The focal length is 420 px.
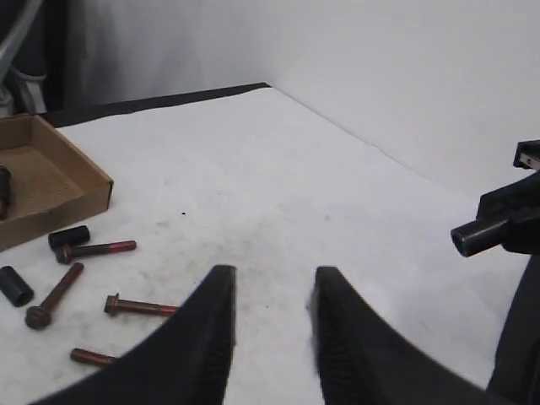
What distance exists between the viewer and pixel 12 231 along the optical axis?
15.09 inches

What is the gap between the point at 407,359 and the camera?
0.237 feet

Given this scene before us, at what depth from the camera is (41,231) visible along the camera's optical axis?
0.411 meters

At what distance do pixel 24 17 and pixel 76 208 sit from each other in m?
0.521

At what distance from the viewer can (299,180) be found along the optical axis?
655mm

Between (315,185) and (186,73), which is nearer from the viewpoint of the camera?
(315,185)

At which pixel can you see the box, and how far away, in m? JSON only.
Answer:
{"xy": [51, 180], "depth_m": 0.482}

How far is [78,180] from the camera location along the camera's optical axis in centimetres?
48.4

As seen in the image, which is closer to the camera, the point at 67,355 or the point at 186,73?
the point at 67,355

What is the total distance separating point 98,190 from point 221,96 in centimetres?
44.6

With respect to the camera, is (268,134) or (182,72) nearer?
(268,134)

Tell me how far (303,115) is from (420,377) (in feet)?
2.740

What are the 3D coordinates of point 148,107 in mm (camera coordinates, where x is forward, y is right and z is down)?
(705, -207, -130)

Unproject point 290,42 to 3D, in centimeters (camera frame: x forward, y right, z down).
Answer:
(90.1, 4.3, -30.6)

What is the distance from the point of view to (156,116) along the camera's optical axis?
683 mm

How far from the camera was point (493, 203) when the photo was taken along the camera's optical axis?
0.249 m

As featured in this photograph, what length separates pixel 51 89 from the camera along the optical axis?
149.7 centimetres

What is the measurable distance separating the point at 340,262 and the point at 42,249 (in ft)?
1.080
